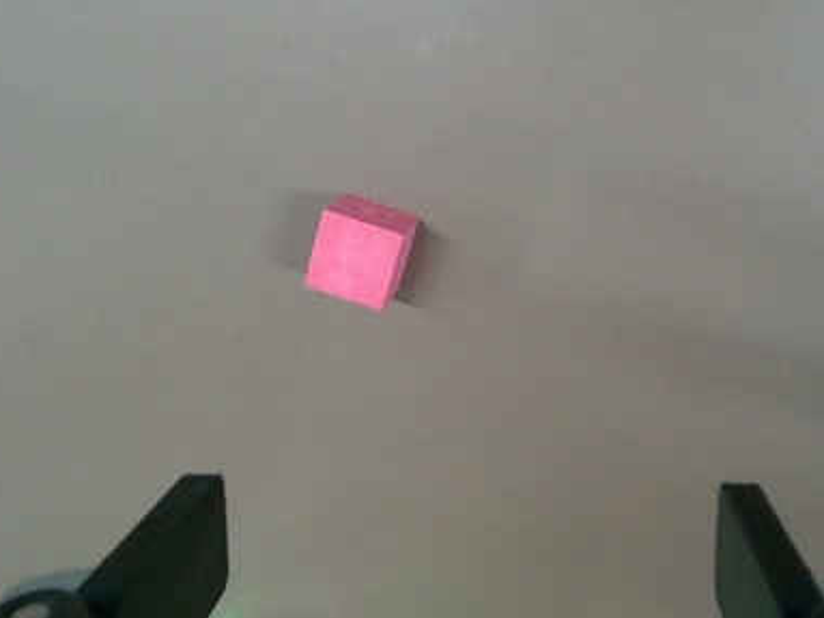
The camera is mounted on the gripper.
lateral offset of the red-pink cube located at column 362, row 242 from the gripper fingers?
left: 4.1 in
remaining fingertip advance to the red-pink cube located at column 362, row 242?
about 16.8 in
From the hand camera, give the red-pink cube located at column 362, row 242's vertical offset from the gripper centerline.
up: 0.2 in
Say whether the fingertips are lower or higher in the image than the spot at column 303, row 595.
higher
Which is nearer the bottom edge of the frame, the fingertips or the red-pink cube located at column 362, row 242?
the fingertips
